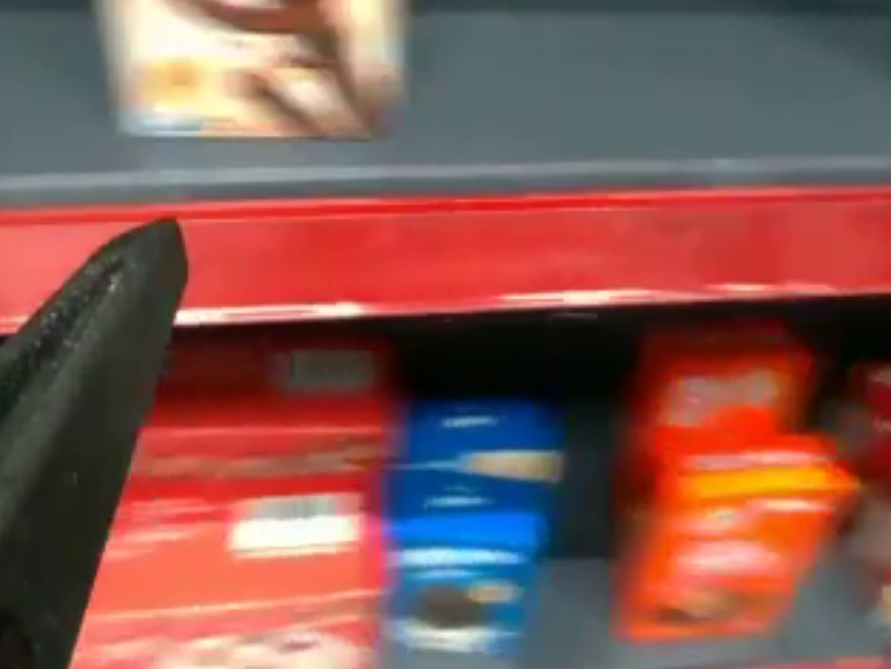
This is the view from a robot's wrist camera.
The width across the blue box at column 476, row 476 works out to 9.4 centimeters.
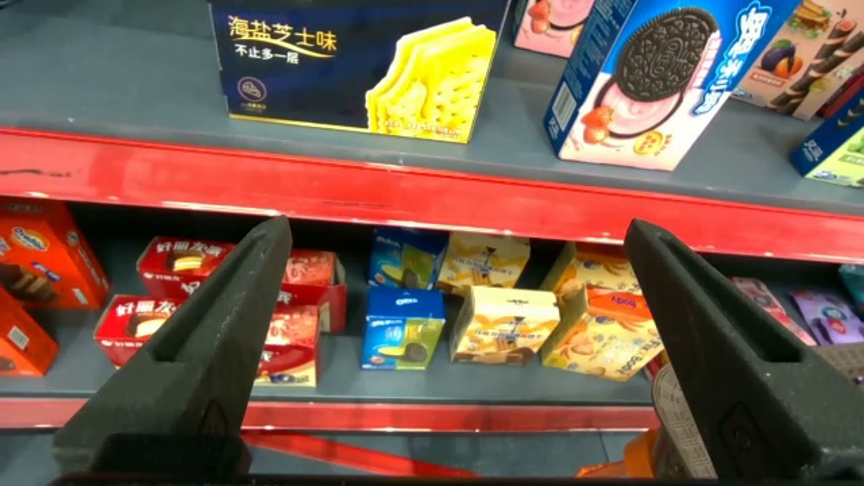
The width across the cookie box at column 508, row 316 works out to 12.2 centimeters.
